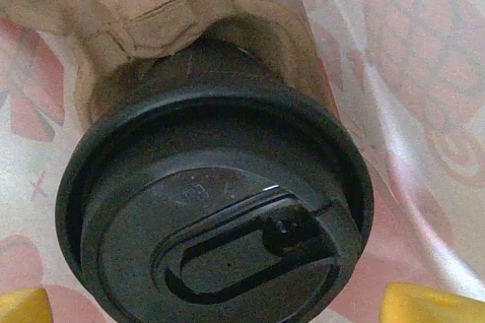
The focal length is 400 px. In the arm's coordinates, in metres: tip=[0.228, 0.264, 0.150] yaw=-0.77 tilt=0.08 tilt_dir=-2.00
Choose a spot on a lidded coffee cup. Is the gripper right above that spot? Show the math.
Lidded coffee cup: pixel (216, 231)
Going straight down, the gripper lands at: (215, 275)
Error right in the picture ≈ 0.000 m
Error up in the picture ≈ 0.015 m
Picture right, in the arm's axes = (cos(yaw), sin(yaw)) = (cos(-0.77), sin(-0.77)) = (0.718, -0.696)
Picture up, in the arm's axes = (-sin(yaw), cos(yaw)) = (0.696, 0.718)
Move = error right × picture right + error up × picture up = 0.000 × (0.718, -0.696) + 0.015 × (0.696, 0.718) = (0.010, 0.011) m
Target = tip + move = (0.228, 0.264) + (0.010, 0.011) = (0.238, 0.275) m
Distance to move = √(0.010² + 0.011²) = 0.015 m
Lined up (within 0.02 m)? 0.015 < 0.02, so yes
